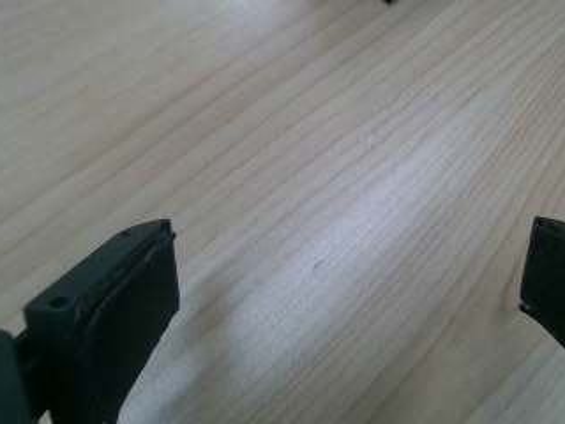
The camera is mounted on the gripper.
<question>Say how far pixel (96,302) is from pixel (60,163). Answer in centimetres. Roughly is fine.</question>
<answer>10cm</answer>
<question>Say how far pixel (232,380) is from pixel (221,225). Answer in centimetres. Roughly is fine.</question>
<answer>5cm</answer>
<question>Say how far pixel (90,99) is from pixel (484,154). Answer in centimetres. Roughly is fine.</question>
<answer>15cm</answer>
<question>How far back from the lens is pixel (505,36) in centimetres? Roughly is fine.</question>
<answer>15cm</answer>
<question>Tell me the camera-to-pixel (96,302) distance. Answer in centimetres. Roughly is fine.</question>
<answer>7cm</answer>
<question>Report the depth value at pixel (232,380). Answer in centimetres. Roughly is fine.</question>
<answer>11cm</answer>
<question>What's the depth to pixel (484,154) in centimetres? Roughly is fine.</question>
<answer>13cm</answer>
